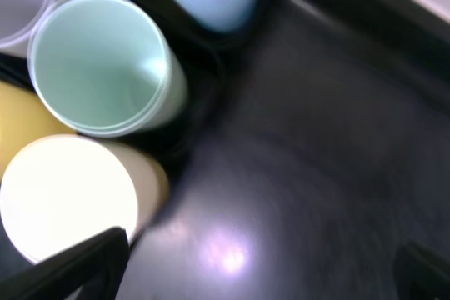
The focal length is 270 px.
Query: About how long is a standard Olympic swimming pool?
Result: 50 metres
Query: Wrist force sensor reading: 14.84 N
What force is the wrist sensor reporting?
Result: The wrist sensor is reporting a force of 14.84 N.
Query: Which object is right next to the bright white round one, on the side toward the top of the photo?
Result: The pale green cup
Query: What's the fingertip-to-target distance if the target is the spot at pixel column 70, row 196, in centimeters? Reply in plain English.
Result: roughly 11.4 centimeters
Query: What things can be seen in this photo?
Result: Several cup-like objects in pale green, white, yellow, blue and light purple, a dark shiny surface, and black gripper fingers at the bottom edge.
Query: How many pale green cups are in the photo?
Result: One
